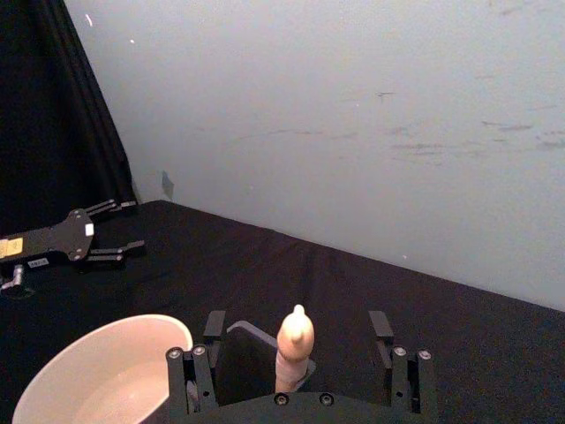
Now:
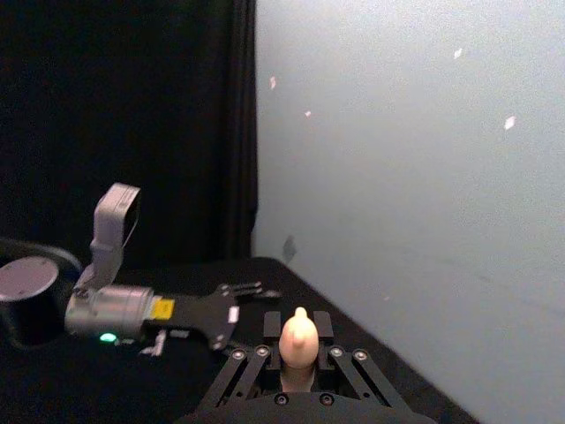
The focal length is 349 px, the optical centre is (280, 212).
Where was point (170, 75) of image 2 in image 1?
out of view
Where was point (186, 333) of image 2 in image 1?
[44, 259]
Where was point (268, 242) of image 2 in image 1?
[149, 186]
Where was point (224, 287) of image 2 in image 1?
[76, 212]
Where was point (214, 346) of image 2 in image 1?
[74, 258]
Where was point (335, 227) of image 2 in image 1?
[194, 143]
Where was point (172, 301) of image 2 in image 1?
[21, 238]
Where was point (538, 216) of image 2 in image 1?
[323, 62]
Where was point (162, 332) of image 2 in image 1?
[19, 266]
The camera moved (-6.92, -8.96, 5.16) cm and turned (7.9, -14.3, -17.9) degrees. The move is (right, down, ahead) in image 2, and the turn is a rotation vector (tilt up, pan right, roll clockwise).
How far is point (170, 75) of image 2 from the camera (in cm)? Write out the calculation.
Match in image 1: out of view, so can't triangulate
Estimated depth ≈ 90.5 cm
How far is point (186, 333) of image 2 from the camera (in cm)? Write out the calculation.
Match in image 1: (44, 259)
Lens distortion: small
With the camera's turn undone = (44, 259) rotated by (-7.9, 14.3, 17.9) degrees = (142, 245)
Shift in y = 245 - 333 = -88 px
Pixels from centre = 245 - 212 = 33 px
Depth = (focal length × move down - pixels from centre × move ahead) / shift = (349 × (-8.96) - 33 × 5.16) / (-88) = (-3127.04 - 170.28) / (-88) = -3297.32 / (-88) = 37.5 cm
